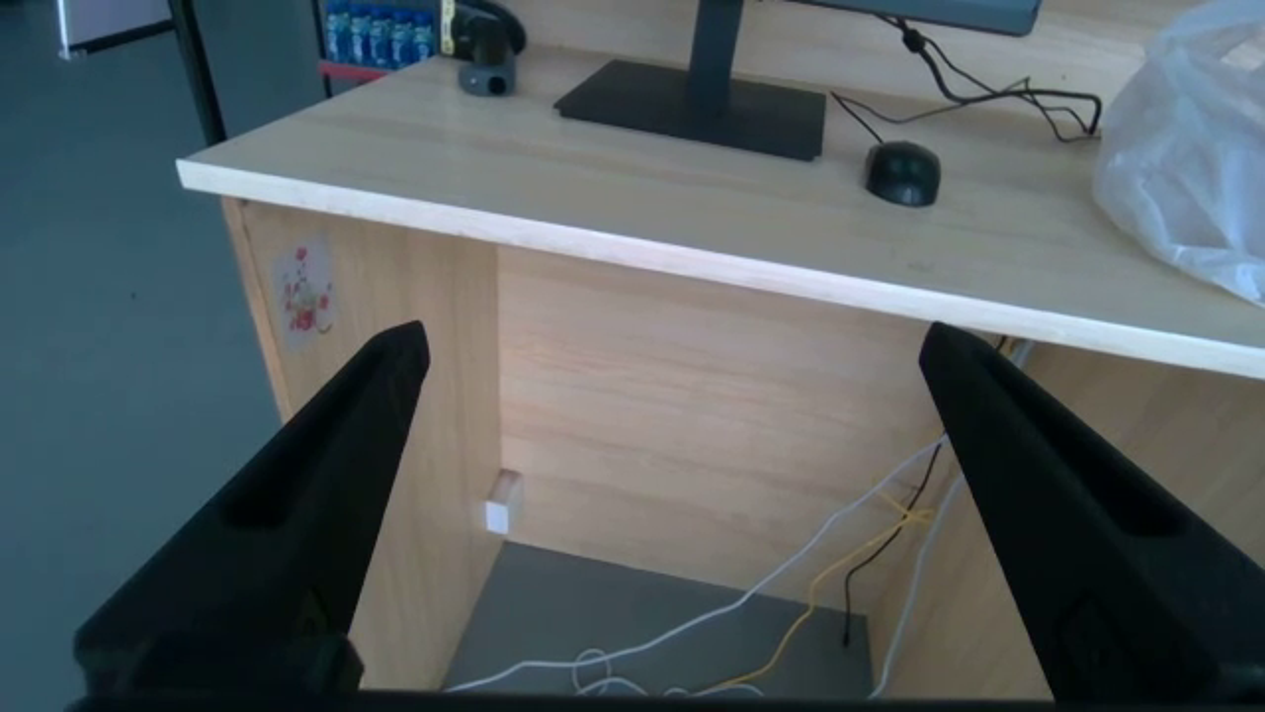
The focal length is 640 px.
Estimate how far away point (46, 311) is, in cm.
164.7
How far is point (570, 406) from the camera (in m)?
1.004
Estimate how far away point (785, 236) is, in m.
0.391
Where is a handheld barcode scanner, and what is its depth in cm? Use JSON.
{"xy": [491, 50], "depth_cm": 55.4}
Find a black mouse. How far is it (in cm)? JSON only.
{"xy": [904, 173], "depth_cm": 44.7}
